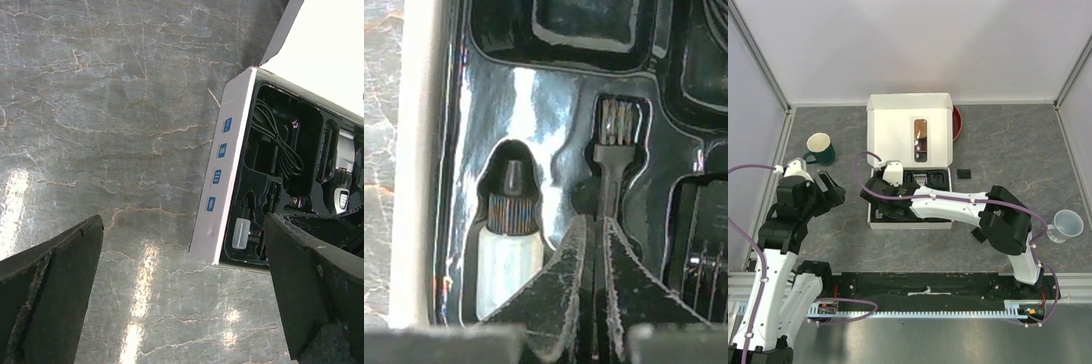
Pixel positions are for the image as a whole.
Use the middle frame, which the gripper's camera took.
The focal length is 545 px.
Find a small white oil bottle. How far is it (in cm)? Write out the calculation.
Position in the image: (510, 236)
Edge pixels: (478, 238), (542, 241)
Apparent span = √((542 − 478)² + (241 − 238)²) = 64 px
Real span ≈ 2.0 cm
Depth = focal length × real span / apparent span = 545 × 2.0 / 64 = 17.0 cm
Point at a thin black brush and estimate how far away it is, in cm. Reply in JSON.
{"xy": [612, 147], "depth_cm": 15.6}
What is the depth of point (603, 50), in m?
0.191
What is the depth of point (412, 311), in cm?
16.7
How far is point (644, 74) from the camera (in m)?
0.153
